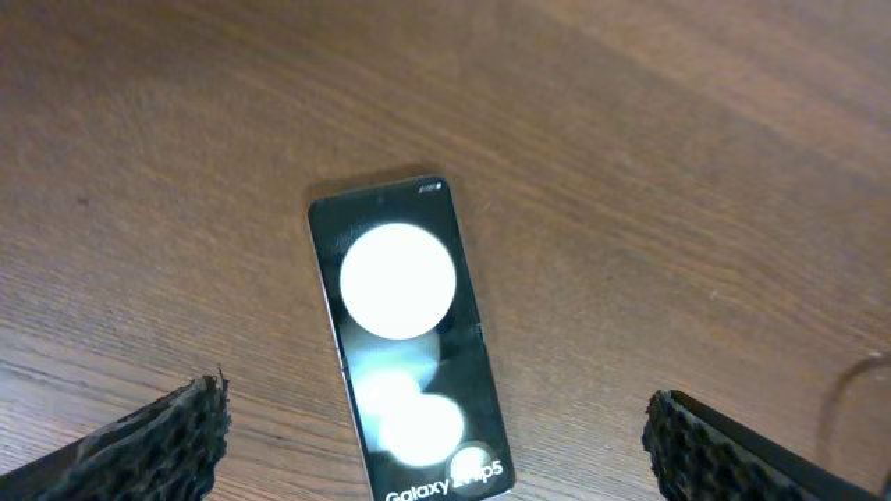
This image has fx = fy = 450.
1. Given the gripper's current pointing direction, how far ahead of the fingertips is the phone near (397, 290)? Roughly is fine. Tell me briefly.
Approx. 0.12 meters.
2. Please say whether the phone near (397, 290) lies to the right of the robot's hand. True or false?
false
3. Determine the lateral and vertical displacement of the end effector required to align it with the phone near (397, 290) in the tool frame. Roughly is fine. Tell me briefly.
It's 0.02 meters to the left and 0.04 meters down.
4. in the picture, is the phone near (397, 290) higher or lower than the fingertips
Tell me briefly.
The phone near (397, 290) is higher in the picture.
